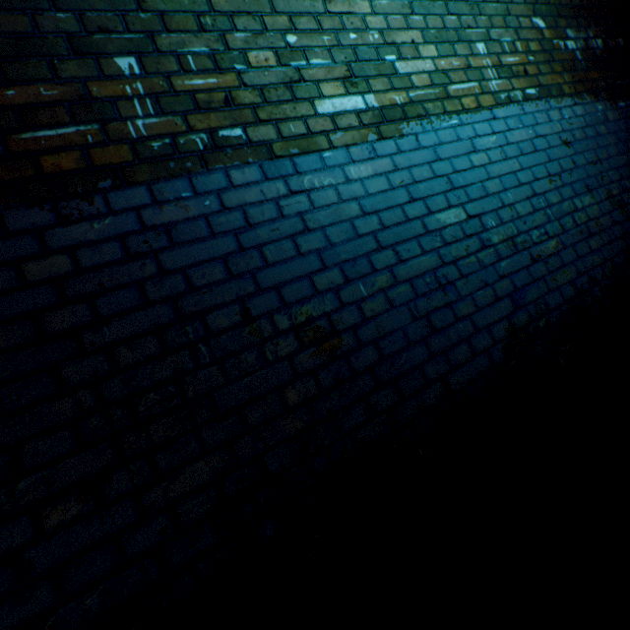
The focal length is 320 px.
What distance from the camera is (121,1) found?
131 cm

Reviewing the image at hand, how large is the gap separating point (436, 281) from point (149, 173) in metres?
1.35

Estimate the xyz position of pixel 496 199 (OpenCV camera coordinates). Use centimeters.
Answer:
(107, -68, 185)

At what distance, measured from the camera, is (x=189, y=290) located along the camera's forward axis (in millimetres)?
1185

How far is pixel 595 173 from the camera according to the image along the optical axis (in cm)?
224

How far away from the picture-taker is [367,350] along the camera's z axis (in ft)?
4.45

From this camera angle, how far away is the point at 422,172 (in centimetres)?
171

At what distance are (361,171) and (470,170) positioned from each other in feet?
2.38

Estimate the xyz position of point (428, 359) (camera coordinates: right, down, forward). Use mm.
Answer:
(520, 205, 1440)

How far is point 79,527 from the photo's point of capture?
93 centimetres

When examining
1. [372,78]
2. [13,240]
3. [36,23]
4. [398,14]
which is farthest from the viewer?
[398,14]

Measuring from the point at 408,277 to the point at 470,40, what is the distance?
5.94 ft

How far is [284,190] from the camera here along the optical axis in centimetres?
141

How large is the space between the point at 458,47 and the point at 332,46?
95cm

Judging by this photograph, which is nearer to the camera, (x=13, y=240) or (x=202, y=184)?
(x=13, y=240)

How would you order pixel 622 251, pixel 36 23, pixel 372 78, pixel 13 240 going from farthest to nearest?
1. pixel 622 251
2. pixel 372 78
3. pixel 36 23
4. pixel 13 240

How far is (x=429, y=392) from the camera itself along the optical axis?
1401 millimetres

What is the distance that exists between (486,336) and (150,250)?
1.57 m

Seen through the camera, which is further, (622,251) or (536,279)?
(622,251)

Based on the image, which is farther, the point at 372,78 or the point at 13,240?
the point at 372,78

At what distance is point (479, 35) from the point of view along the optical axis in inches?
83.4

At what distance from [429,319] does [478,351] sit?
31cm

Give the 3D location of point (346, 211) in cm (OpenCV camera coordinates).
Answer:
(15, -49, 149)
